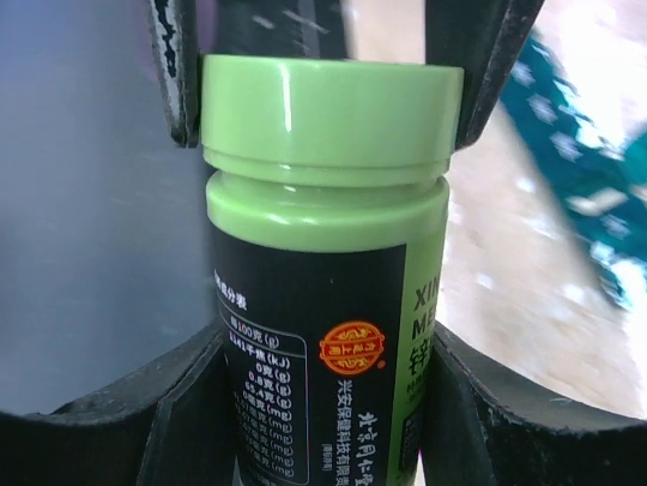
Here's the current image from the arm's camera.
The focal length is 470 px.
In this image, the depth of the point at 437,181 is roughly 9 cm.
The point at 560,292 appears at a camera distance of 29 cm.
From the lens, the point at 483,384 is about 9 cm away.
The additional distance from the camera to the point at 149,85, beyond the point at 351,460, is 37 cm.
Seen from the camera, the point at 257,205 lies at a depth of 8 cm.
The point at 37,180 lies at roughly 52 cm from the camera.
